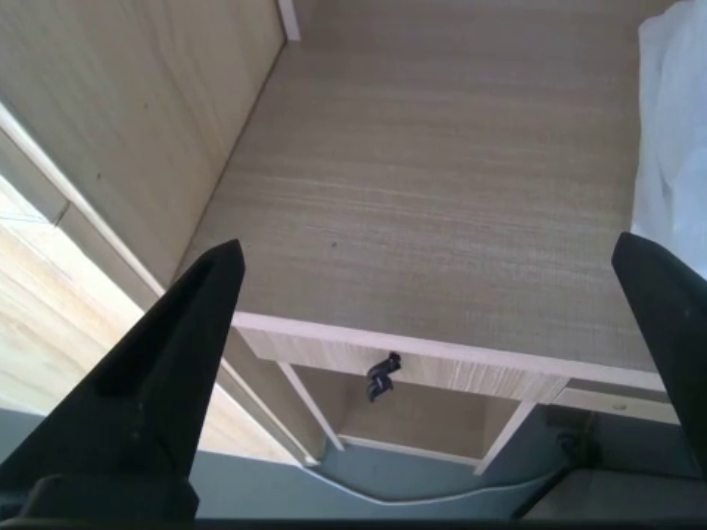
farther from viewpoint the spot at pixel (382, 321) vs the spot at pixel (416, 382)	the spot at pixel (416, 382)
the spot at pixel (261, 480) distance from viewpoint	96.4 cm
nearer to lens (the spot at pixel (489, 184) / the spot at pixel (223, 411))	the spot at pixel (489, 184)
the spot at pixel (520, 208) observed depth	38.9 cm
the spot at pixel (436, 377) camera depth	43.5 cm
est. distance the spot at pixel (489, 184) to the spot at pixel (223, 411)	42.3 cm
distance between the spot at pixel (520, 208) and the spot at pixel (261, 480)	81.8 cm
